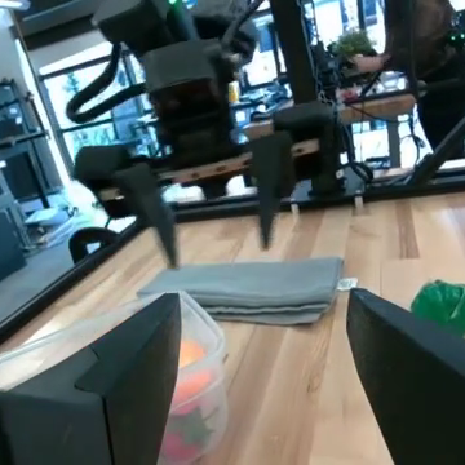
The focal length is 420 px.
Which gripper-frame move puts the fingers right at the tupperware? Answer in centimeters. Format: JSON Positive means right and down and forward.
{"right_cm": -2.8, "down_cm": 16.4, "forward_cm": 13.0}
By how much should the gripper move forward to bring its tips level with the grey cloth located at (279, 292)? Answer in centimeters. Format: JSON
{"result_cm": 32.6}
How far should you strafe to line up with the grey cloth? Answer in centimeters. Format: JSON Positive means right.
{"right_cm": 5.3}
